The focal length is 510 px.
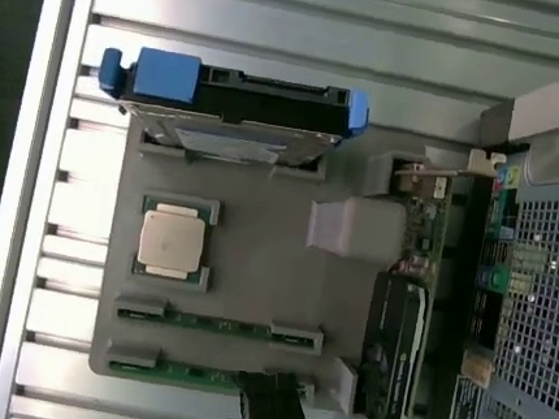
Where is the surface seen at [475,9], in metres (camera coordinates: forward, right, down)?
(0.401, 0.150, -0.154)

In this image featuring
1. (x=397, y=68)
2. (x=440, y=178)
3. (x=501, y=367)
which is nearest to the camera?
(x=440, y=178)

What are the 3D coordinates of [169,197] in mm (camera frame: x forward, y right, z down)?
(356, -77, -9)

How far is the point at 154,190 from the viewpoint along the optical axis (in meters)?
0.355

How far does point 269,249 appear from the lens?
373 mm

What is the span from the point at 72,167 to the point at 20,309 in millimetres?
111

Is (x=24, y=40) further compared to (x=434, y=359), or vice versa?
(x=24, y=40)

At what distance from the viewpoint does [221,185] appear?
0.370 metres

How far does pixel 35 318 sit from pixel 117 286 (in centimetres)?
6.7

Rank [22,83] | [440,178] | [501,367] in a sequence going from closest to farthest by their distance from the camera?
[440,178], [501,367], [22,83]

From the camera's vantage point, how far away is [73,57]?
0.368m

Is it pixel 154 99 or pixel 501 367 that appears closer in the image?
pixel 154 99

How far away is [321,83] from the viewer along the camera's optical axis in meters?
0.387

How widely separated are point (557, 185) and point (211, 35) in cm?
25.3

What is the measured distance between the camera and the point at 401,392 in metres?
0.308

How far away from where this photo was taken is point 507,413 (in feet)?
1.029

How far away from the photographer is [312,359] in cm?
37.4

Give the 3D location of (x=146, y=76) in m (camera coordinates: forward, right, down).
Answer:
(0.216, -0.057, -0.057)

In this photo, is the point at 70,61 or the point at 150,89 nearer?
the point at 150,89

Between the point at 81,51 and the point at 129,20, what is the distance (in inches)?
1.69

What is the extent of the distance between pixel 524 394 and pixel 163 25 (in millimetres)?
340

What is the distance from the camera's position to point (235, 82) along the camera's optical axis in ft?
0.738

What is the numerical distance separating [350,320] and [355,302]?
1.4 centimetres
